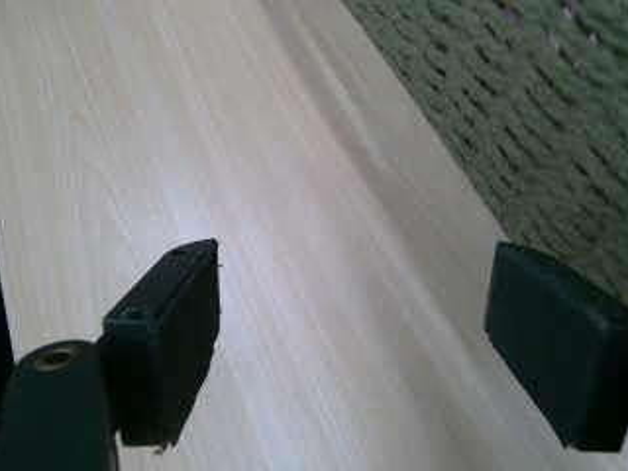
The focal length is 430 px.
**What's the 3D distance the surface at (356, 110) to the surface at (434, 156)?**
Approximately 0.048 m.

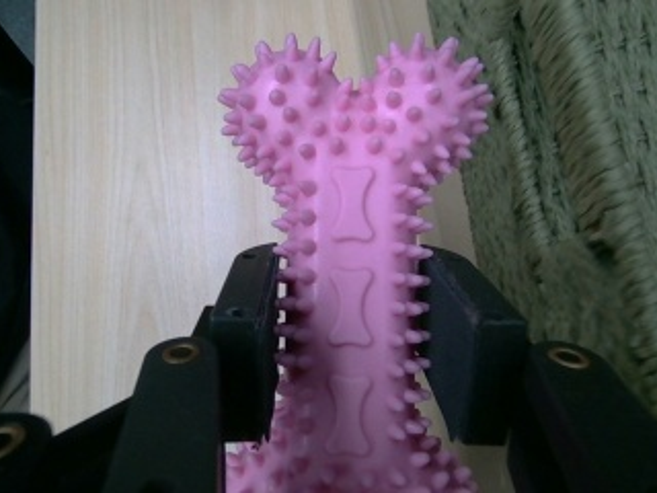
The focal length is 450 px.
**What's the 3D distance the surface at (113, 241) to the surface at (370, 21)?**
Approximately 0.193 m.

